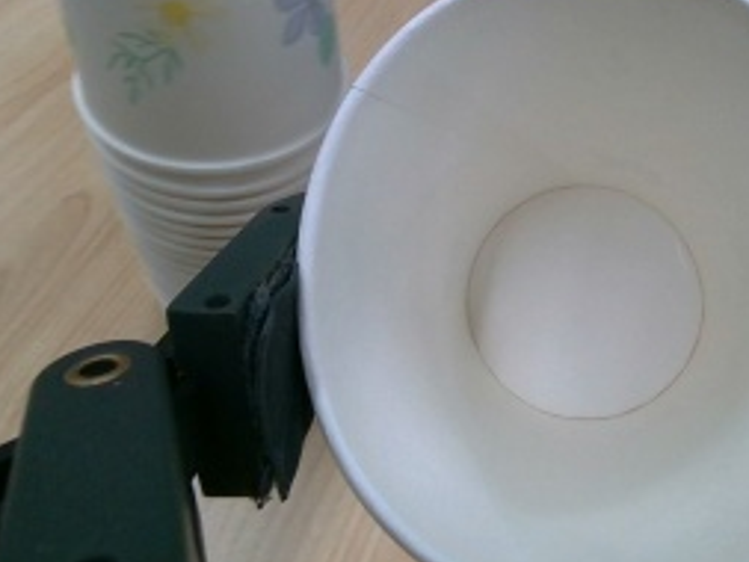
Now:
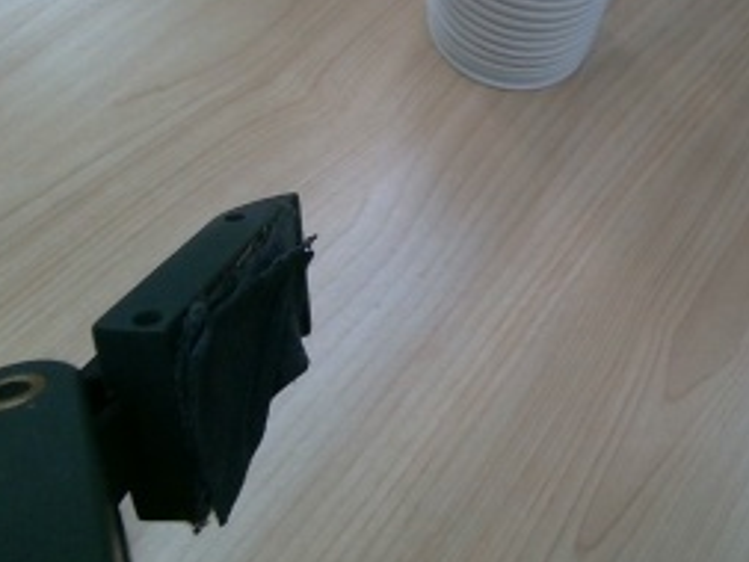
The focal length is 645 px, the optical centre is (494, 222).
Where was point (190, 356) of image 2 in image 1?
on the gripper
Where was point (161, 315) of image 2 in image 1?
on the gripper
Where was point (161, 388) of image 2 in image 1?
on the gripper
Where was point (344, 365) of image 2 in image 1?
out of view
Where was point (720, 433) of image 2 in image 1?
out of view
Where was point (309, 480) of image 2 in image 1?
out of view
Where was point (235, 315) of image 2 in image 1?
on the gripper
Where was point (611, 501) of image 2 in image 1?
out of view
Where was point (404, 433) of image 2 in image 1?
out of view
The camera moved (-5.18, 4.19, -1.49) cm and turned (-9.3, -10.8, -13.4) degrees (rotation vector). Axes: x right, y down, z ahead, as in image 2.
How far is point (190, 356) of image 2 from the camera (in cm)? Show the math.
In image 1: it moves with the camera, so can't triangulate
Estimated depth ≈ 6.6 cm
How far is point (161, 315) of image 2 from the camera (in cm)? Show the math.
In image 1: it moves with the camera, so can't triangulate
Estimated depth ≈ 6.5 cm
